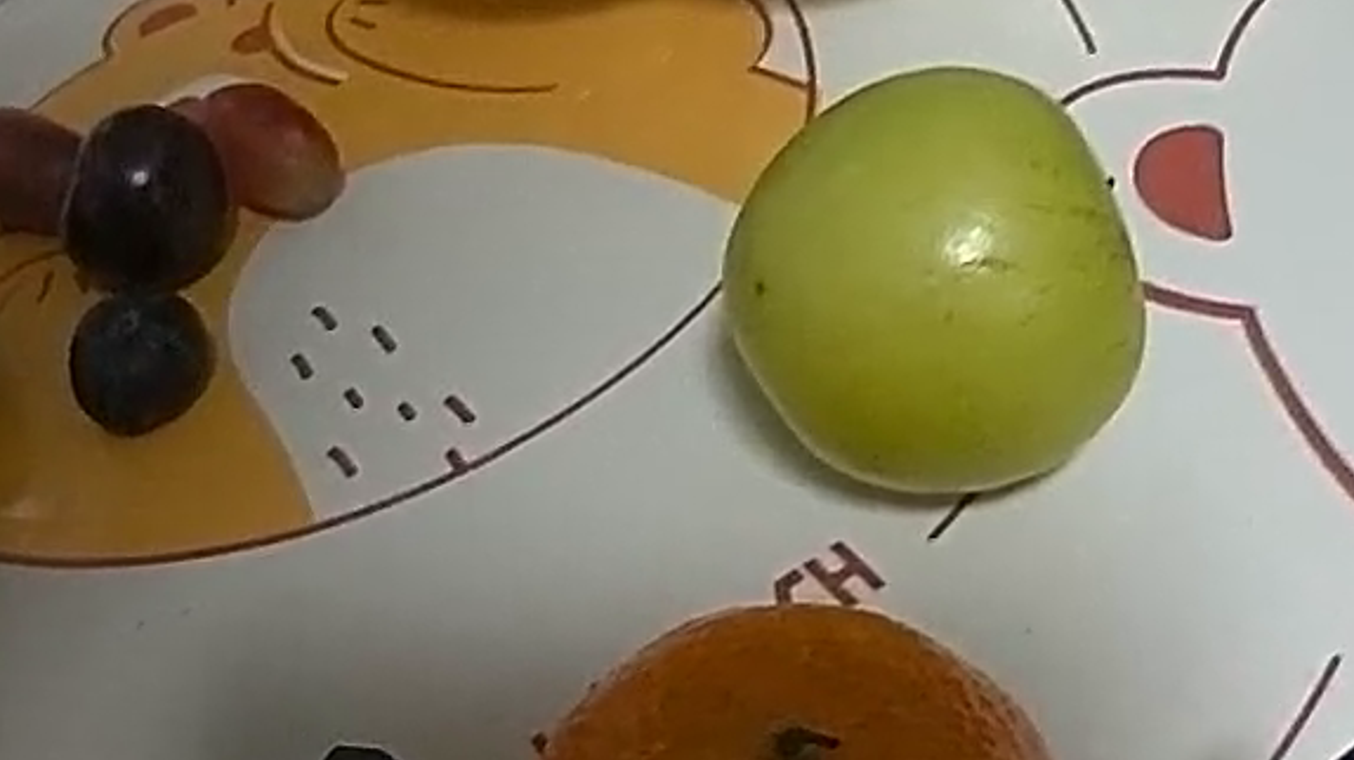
Suppose someone pokes the green apple so it slides right in the picture; does it go toward the centre or away from the centre of the frame?
=> Away from the centre.
Would you be wrong to say the green apple is in neither the centre nor the right of the picture?
=> Yes.
